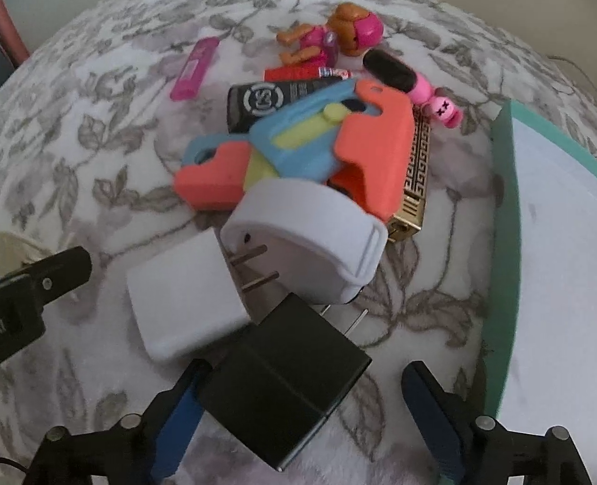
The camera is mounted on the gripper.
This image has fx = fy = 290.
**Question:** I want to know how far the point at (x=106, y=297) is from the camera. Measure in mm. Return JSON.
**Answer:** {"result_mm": 125}

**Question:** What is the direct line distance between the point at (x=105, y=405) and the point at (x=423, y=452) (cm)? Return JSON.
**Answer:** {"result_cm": 15.6}

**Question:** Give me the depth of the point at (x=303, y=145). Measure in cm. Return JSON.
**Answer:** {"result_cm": 10.8}

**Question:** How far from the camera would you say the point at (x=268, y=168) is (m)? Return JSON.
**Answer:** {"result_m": 0.105}

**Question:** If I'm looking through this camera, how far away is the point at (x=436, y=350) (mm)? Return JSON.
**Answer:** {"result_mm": 113}

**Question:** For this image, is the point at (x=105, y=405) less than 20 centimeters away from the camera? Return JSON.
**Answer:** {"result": true}

